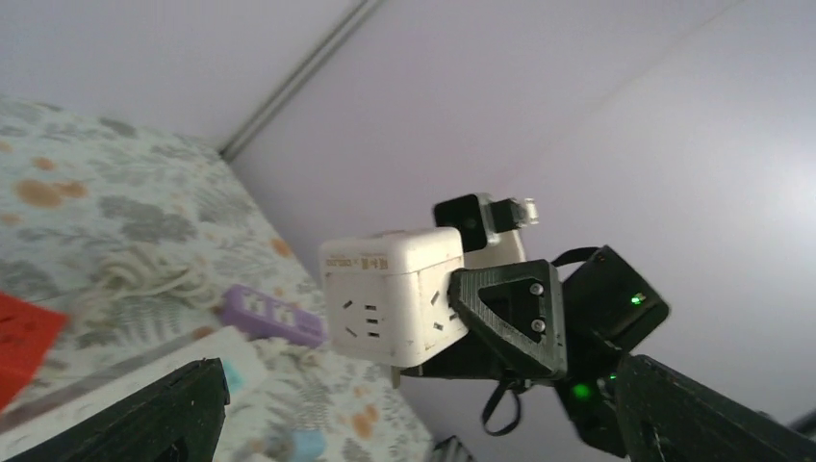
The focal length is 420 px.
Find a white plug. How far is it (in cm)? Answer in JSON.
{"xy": [395, 324], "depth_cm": 17.7}
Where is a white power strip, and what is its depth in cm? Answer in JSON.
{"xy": [225, 346], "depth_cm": 45.9}
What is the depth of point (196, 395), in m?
0.084
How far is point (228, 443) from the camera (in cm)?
41.9
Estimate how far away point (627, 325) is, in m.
0.303
